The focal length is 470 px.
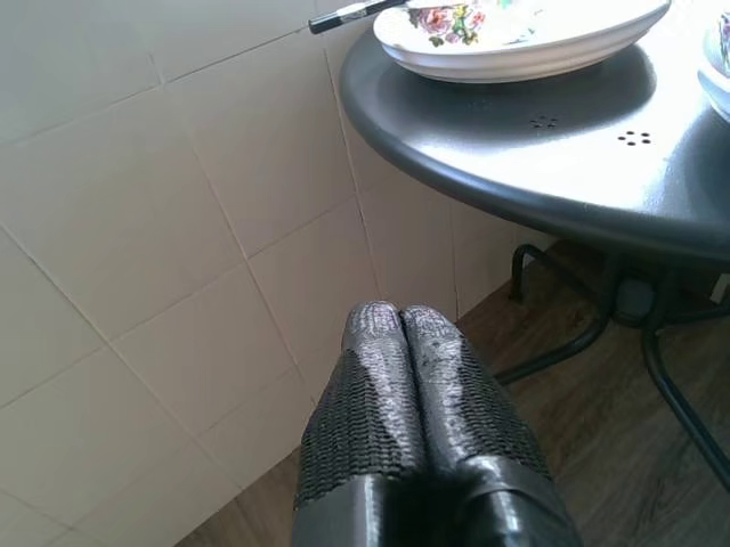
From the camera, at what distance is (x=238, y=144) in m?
0.514

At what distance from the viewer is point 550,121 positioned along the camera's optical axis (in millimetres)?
272

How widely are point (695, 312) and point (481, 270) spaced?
1.344 feet

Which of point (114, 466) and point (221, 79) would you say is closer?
point (221, 79)

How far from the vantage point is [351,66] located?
15.83 inches

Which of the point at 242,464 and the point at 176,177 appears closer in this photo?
the point at 176,177

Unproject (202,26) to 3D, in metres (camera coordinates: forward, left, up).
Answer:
(0.438, 0.156, 0.232)

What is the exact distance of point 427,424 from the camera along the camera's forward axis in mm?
62

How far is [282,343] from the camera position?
714 millimetres

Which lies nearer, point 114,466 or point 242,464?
point 114,466

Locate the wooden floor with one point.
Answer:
(592, 456)

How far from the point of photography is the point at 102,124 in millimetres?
426

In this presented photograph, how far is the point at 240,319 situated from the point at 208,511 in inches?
16.13

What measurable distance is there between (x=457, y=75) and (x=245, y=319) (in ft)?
1.477

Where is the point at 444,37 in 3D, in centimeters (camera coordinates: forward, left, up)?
(32.1, -5.4, 16.3)

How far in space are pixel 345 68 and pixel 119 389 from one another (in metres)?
0.463

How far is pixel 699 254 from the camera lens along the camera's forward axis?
189 millimetres

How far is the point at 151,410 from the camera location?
24.26 inches
